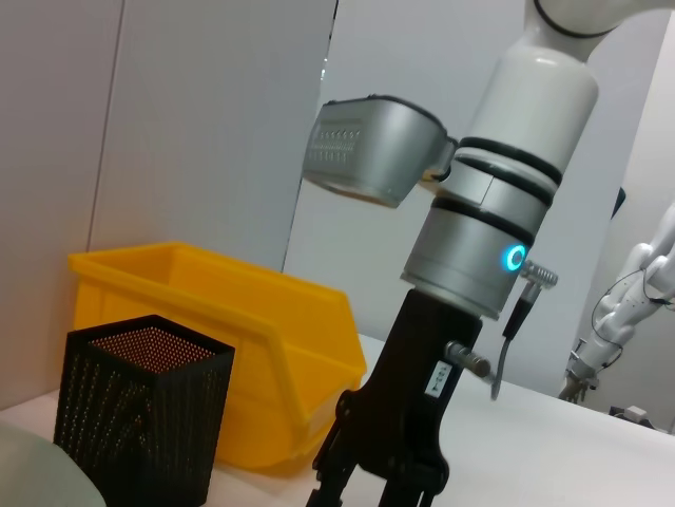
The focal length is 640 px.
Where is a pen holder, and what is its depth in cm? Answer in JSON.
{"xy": [142, 424], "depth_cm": 35.9}
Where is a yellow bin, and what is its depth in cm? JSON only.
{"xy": [232, 317], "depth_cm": 45.4}
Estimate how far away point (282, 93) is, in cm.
77.5
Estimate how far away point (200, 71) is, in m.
0.611
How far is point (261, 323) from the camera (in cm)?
44.5
